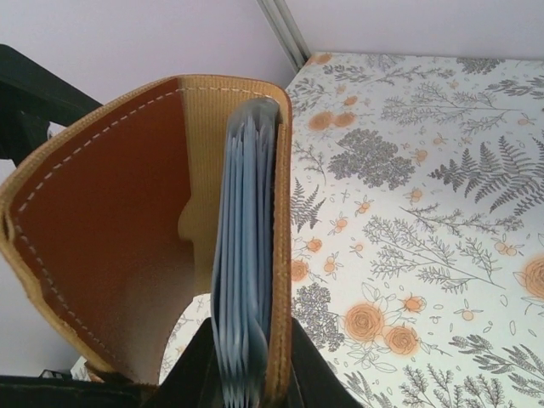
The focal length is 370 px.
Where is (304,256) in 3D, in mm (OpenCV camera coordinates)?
(41, 67, 470)

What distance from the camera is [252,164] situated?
0.08m

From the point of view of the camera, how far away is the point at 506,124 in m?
0.44

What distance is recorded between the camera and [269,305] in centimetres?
6.9

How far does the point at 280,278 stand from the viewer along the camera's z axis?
6.8cm

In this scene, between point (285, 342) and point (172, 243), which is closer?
point (285, 342)

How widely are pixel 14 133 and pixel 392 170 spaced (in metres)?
0.43

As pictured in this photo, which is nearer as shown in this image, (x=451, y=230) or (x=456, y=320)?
(x=456, y=320)

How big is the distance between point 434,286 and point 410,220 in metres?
0.08

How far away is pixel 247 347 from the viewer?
0.06 m

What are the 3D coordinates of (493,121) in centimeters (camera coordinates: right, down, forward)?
(26.2, -9.7, 45.0)

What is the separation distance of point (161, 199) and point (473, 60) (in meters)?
0.54

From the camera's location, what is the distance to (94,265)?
8.7 centimetres

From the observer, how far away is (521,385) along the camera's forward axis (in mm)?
308

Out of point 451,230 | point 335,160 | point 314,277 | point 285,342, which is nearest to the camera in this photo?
point 285,342

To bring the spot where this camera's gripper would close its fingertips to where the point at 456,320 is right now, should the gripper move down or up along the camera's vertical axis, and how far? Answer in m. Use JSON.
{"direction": "down", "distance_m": 0.075}

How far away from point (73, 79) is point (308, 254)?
389 mm

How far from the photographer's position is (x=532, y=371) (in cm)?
31.1

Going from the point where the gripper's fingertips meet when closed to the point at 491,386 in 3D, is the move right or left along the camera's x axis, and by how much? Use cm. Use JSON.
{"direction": "right", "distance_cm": 18.9}

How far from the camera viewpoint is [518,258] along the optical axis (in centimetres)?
36.0

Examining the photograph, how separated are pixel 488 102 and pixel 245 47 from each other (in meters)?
0.39

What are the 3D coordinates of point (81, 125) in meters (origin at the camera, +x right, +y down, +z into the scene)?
(-0.043, -0.018, 0.079)

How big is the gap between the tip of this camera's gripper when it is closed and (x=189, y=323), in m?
0.43

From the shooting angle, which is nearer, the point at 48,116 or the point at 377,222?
the point at 48,116

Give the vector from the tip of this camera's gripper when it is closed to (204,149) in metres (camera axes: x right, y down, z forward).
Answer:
(-0.015, -0.051, 0.010)

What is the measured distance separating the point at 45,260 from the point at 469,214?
1.375ft

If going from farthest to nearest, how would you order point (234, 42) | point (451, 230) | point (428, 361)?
point (234, 42), point (451, 230), point (428, 361)
